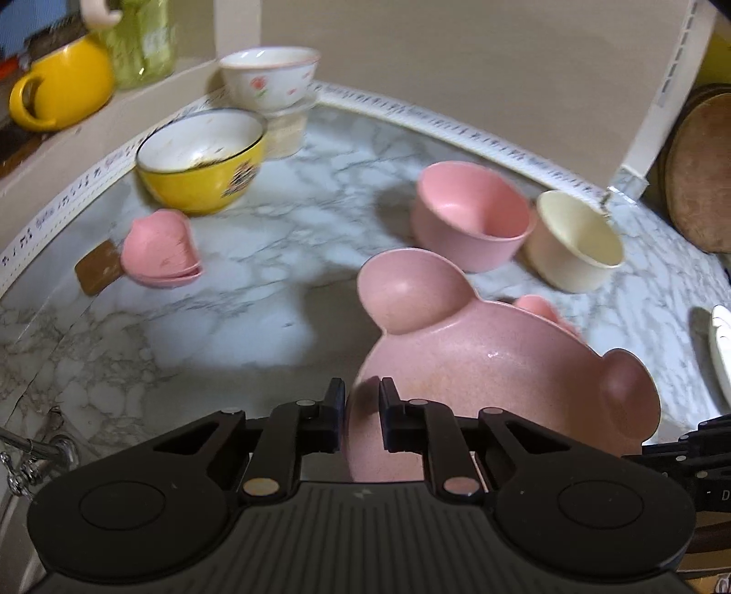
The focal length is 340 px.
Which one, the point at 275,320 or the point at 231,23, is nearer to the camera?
the point at 275,320

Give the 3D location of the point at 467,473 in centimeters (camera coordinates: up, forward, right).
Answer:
(-3.5, 6.3, 2.2)

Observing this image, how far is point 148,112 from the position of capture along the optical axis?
0.867 ft

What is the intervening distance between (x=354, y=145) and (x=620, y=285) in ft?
1.246

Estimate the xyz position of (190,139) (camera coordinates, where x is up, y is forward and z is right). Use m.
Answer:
(0.177, 0.304, -0.184)

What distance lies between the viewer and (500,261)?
28.1cm

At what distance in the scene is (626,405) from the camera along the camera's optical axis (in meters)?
0.176

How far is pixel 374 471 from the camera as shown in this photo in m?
0.137

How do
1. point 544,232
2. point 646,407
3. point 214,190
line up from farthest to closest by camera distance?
point 544,232, point 214,190, point 646,407

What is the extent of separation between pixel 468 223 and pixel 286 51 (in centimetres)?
29.9

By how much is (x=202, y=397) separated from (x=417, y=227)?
223 mm

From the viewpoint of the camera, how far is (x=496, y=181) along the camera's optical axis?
309mm

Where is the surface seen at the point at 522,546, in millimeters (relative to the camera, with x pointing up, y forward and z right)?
(-40, 41, 27)

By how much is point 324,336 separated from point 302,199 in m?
0.160

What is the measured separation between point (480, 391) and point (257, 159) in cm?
26.1

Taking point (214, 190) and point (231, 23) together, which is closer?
point (214, 190)

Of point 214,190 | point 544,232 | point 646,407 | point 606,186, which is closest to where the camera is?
point 646,407

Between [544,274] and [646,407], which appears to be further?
[544,274]

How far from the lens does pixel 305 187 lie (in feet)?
1.145

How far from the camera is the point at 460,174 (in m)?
0.316

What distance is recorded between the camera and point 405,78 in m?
0.329

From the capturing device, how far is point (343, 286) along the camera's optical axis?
0.910ft

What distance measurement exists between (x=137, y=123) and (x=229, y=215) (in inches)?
5.91
